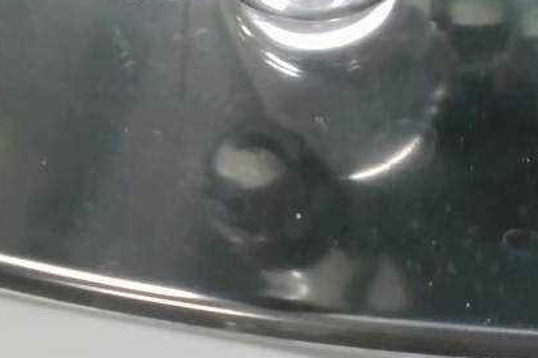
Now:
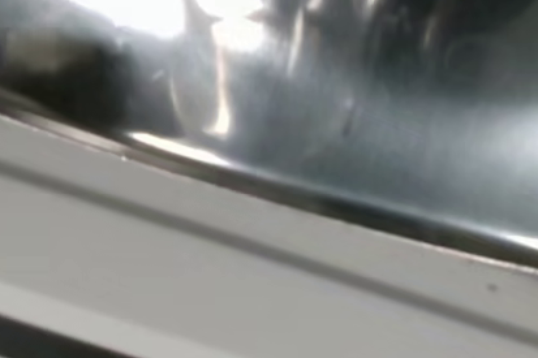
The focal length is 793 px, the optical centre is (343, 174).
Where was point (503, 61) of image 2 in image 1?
[425, 139]
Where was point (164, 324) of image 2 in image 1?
out of view
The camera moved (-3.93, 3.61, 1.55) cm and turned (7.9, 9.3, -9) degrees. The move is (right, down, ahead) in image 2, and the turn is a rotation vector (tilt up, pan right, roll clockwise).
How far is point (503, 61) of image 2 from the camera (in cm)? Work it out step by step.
Same point in image 1: (425, 139)
Lens distortion: small
Without the rotation = (425, 139) rotated by (-7.9, -9.3, 9) degrees = (292, 251)
Shift in x = 292 − 503 = -211 px
Pixels from centre = 292 − 343 = -51 px
Depth = (focal length × move right − pixels from centre × move ahead) ÷ shift = (793 × (-3.93) − (-51) × 1.55) ÷ (-211) = (-3116.49 − (-79.05)) ÷ (-211) = -3037.44 ÷ (-211) = 14.4 cm
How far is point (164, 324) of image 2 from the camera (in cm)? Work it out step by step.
Same point in image 1: out of view, so can't triangulate
Depth by eye ≈ 12.8 cm
